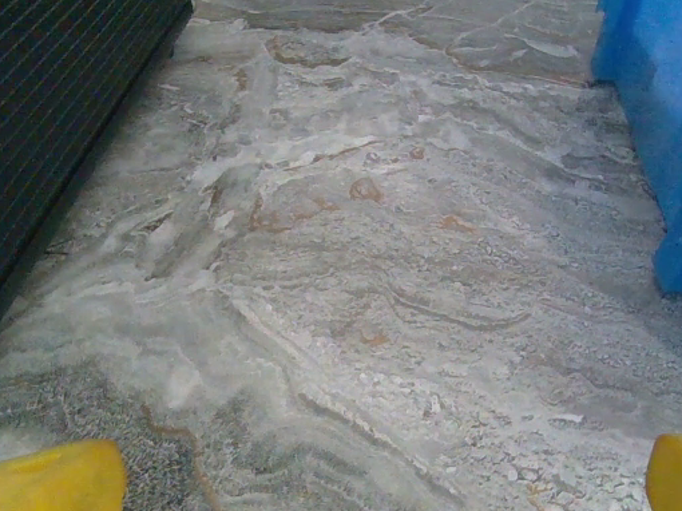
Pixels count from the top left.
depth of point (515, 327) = 18.0 cm
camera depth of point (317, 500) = 14.8 cm
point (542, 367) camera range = 16.9 cm
